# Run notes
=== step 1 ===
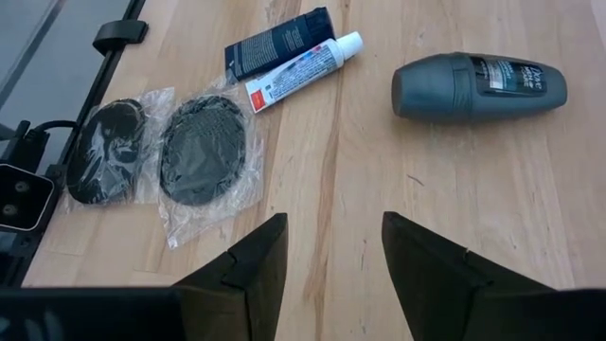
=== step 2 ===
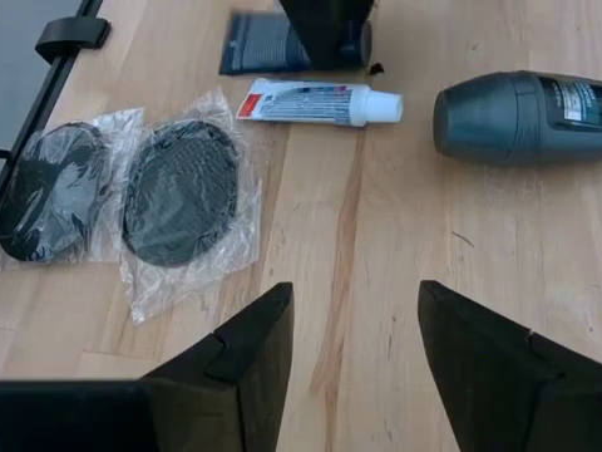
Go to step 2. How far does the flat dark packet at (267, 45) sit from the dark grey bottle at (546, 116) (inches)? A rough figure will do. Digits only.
7
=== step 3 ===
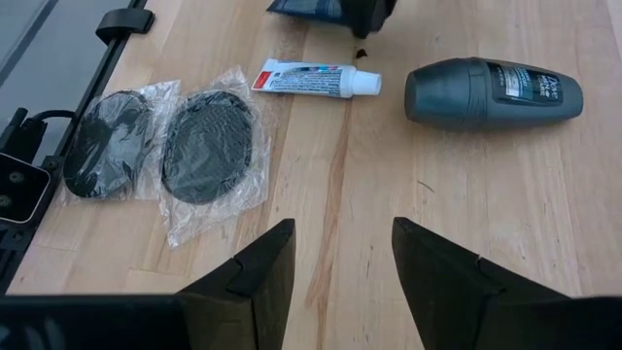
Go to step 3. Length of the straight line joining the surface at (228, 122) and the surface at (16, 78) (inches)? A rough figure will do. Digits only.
10
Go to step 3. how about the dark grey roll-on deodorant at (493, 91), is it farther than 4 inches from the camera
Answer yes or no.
Yes.
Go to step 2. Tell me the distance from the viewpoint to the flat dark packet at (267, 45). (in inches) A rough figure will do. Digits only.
11
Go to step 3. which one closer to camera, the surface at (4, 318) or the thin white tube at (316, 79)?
surface at (4, 318)
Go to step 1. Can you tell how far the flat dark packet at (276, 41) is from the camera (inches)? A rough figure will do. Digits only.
10
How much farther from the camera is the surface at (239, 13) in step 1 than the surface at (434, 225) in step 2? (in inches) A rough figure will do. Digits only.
4
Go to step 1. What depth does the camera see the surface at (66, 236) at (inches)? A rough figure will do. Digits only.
10
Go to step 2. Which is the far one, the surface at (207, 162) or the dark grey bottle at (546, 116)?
surface at (207, 162)
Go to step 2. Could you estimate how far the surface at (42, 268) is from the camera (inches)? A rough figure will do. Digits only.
10
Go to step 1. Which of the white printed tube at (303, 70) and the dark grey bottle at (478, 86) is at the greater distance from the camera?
white printed tube
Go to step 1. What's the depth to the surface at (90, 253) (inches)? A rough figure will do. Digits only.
9
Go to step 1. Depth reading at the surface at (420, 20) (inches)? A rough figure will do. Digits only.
10
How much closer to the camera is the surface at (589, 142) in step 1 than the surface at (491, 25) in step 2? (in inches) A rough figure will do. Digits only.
2
